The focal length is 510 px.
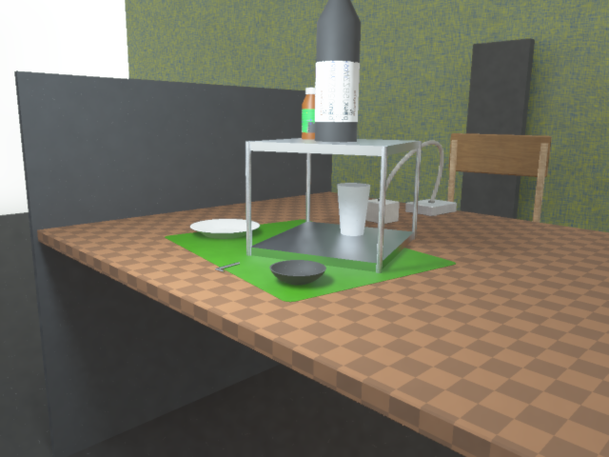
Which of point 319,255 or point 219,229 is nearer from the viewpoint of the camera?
point 319,255

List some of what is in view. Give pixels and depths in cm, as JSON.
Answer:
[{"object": "bowl", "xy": [298, 269], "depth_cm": 90.6}, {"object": "plate", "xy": [223, 228], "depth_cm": 126.4}, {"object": "cup", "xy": [353, 208], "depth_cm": 112.4}]

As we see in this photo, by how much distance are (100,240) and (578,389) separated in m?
0.973

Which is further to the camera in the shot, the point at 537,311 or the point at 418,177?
the point at 418,177

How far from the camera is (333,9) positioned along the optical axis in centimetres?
98.2

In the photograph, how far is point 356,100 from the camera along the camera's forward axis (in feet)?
3.370

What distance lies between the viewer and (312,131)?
3.696 feet

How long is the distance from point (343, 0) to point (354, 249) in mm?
485

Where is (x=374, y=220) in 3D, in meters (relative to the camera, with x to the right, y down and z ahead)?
(0.189, -0.022, 1.383)

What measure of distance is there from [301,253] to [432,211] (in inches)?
24.98

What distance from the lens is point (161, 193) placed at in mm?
1460

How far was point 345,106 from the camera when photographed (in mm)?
1011

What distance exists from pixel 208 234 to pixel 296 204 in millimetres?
549

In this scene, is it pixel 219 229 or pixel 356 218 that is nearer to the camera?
pixel 356 218

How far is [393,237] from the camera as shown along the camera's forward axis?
3.721 ft

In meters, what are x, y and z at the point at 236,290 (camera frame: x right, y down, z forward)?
(-0.110, 0.100, 0.822)

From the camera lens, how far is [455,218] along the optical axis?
146.3cm

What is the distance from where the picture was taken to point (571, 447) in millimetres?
437
